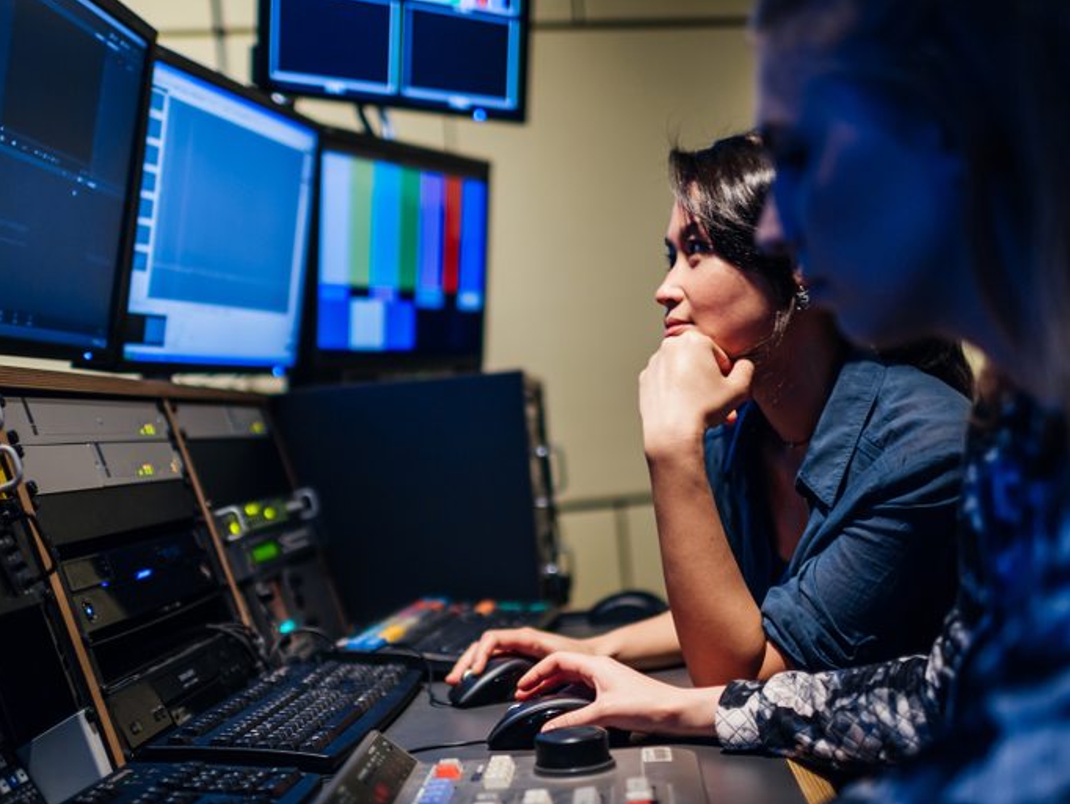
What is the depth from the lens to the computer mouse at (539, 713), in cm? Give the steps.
Opposite edges: (492, 750), (578, 685)
True size across the line of sight ~ 10.5 cm
Apparent size = sqrt((578 - 492)**2 + (750 - 685)**2) = 108 px
Focal length ~ 1110 px
Distance = focal length * true size / apparent size = 1110 * 10.5 / 108 = 107.9 cm
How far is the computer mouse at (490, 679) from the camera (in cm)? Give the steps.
Opposite edges: (453, 707), (533, 661)
True size across the line of sight ~ 10.6 cm
Apparent size = sqrt((533 - 453)**2 + (707 - 661)**2) = 92 px
Distance = focal length * true size / apparent size = 1110 * 10.6 / 92 = 127.9 cm
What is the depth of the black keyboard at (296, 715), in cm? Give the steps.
Opposite edges: (138, 754), (420, 672)
True size across the line of sight ~ 30.5 cm
Apparent size = sqrt((420 - 138)**2 + (754 - 672)**2) = 294 px
Distance = focal length * true size / apparent size = 1110 * 30.5 / 294 = 115.2 cm
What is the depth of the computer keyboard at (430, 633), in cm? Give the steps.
Opposite edges: (330, 651), (555, 612)
True size across the line of sight ~ 33.2 cm
Apparent size = sqrt((555 - 330)**2 + (651 - 612)**2) = 228 px
Distance = focal length * true size / apparent size = 1110 * 33.2 / 228 = 161.6 cm
